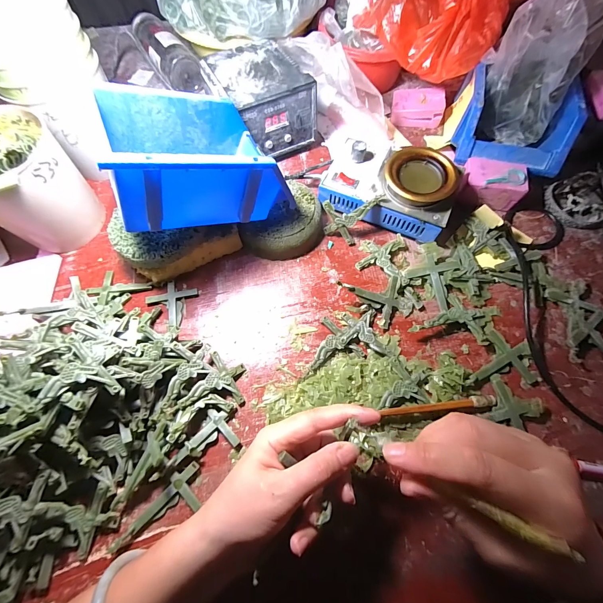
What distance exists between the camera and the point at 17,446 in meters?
0.208

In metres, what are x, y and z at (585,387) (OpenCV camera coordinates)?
(0.282, 0.086, 0.310)

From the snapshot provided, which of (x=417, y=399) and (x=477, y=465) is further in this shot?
(x=417, y=399)

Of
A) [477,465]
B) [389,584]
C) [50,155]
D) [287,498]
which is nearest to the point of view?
[477,465]

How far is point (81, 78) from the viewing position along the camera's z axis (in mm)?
305

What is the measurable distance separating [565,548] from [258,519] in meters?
0.161

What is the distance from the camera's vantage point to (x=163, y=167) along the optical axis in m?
0.221

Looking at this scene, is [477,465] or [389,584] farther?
[389,584]

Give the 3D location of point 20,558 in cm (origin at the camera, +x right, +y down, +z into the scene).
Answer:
(-22.4, 20.5, 23.2)

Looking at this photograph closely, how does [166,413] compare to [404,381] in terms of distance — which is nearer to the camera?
[166,413]

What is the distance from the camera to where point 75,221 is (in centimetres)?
34.0

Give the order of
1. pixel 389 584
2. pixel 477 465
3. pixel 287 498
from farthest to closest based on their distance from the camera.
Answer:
pixel 389 584 > pixel 287 498 > pixel 477 465

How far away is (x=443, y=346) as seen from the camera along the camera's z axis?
322 mm

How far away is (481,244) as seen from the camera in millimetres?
355

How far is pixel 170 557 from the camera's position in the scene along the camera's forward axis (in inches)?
7.70

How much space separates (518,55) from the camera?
33.1 centimetres

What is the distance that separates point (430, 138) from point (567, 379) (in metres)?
0.351

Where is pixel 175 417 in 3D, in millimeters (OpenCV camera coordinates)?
(-117, 108, 273)

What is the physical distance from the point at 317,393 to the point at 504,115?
424mm

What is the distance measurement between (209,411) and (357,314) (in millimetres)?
184

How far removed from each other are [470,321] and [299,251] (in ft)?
0.657

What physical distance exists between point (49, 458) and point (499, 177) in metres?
0.533

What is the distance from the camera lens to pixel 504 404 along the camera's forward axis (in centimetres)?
29.2
